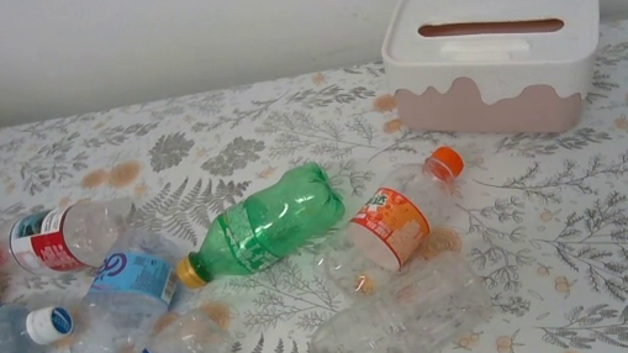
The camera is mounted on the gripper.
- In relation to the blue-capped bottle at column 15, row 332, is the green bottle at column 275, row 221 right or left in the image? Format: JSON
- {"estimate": "right"}
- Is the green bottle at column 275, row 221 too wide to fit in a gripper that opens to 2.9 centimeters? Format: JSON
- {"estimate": true}
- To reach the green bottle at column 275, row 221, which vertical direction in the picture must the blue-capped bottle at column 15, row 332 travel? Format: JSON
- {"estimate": "up"}
